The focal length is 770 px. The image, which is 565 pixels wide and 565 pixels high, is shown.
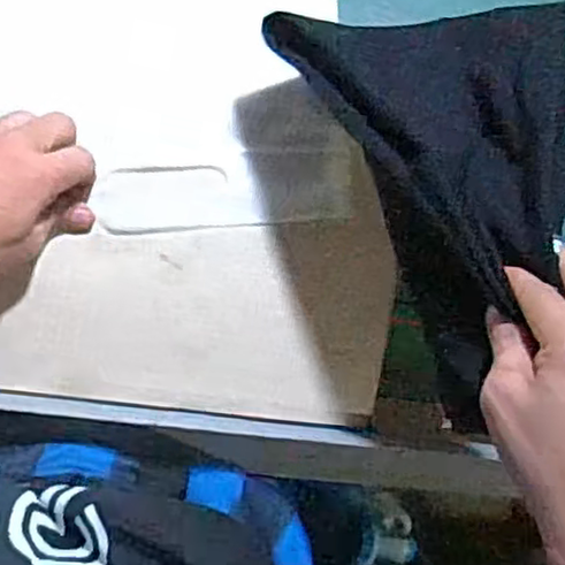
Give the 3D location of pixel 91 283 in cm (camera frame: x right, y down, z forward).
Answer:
(-12.5, 0.0, 52.1)

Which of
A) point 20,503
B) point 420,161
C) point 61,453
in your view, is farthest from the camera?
point 61,453

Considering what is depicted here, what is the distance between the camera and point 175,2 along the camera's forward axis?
52.9 cm

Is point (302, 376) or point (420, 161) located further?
point (302, 376)

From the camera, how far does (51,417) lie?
0.503 meters

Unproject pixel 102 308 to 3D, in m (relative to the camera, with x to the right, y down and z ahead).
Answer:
(-0.118, 0.017, 0.522)

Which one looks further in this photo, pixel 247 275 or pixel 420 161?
pixel 247 275

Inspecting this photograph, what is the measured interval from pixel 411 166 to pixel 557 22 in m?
0.148

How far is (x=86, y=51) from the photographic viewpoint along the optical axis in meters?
0.522

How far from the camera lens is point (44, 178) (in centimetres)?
44.3

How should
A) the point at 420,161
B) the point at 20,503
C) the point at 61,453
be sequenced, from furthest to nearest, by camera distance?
the point at 61,453 > the point at 420,161 > the point at 20,503

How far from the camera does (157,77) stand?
1.741 feet

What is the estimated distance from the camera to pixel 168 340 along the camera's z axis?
0.527m

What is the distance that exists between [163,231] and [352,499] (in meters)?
0.215

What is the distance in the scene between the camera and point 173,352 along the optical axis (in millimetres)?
527

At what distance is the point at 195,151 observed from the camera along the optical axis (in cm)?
53.2

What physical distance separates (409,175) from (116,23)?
23.1 cm

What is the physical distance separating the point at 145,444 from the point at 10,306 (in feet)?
0.406

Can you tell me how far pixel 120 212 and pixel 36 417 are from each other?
0.141 metres

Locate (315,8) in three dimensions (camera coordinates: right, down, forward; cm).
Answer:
(2.4, -19.4, 54.0)

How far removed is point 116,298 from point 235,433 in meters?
0.119

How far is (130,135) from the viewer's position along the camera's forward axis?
526mm

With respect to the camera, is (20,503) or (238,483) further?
(238,483)
